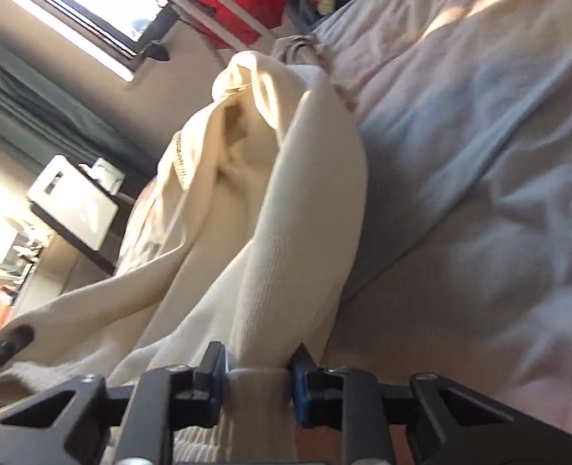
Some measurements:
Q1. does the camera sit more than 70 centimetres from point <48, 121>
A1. Yes

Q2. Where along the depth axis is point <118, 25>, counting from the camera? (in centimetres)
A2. 168.1 centimetres

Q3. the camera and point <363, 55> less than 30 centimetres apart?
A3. No

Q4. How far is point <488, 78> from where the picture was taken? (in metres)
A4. 0.267 metres

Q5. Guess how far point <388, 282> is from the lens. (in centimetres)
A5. 24.2 centimetres

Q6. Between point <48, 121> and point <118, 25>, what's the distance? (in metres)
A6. 0.597 metres

